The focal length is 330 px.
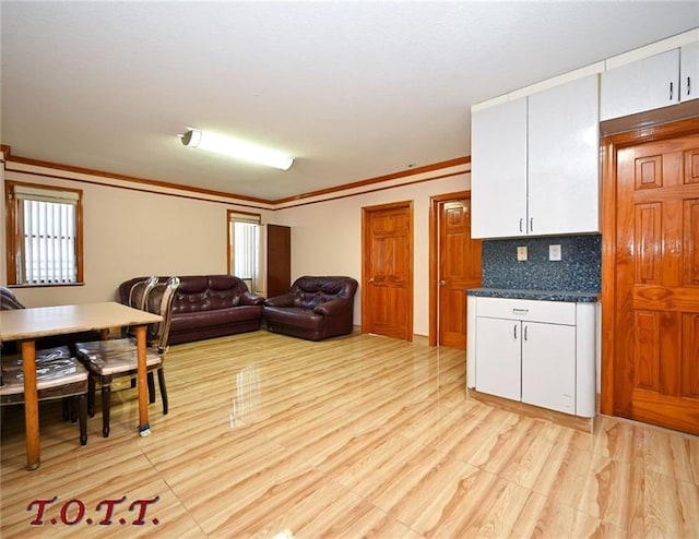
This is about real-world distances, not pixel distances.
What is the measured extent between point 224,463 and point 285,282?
4762 mm

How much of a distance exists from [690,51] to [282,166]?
352 centimetres

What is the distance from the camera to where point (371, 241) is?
5.30 m

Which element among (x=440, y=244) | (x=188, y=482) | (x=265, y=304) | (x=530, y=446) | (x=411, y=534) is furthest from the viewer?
(x=265, y=304)

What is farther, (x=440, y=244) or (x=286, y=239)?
(x=286, y=239)

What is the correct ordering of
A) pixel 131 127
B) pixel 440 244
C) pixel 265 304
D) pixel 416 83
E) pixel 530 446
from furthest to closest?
pixel 265 304, pixel 440 244, pixel 131 127, pixel 416 83, pixel 530 446

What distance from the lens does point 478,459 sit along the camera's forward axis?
6.18 feet

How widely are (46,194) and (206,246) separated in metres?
2.20

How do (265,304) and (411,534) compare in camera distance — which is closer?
(411,534)

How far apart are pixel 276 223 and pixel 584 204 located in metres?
5.65

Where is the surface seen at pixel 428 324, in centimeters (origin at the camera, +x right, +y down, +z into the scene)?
(109, 76, 457)

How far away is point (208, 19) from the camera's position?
1791mm

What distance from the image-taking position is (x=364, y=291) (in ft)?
17.4

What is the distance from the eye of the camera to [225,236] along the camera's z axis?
6.15 meters

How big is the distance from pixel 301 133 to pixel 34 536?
3.27m

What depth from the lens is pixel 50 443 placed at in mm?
2059

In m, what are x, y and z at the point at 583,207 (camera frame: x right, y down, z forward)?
(1.59, -0.42, 2.25)

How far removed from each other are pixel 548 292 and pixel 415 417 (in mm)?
1338

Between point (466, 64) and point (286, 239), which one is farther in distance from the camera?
point (286, 239)

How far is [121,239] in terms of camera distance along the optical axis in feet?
16.3

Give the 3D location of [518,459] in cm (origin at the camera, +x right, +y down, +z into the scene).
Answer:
(96, 108, 188)

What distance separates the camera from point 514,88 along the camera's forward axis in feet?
8.20

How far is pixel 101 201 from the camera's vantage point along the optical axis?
15.7ft
